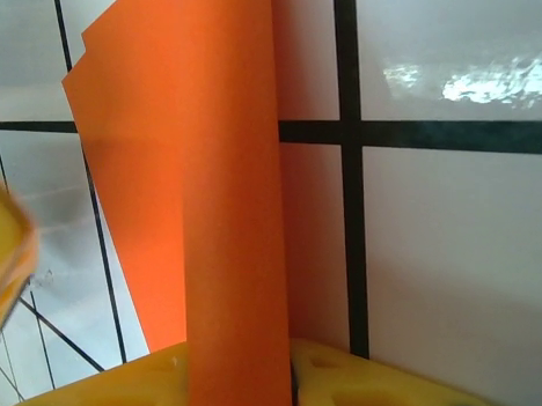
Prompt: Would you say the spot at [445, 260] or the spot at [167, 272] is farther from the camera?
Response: the spot at [167, 272]

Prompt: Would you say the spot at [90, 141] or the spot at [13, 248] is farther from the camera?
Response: the spot at [90, 141]

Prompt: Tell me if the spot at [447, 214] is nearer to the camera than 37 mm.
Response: no

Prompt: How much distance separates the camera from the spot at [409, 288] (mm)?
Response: 73 mm

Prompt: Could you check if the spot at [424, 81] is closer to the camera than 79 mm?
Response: yes

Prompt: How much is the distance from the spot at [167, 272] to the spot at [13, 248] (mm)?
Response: 42 mm

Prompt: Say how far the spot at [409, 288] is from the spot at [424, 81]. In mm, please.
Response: 31 mm

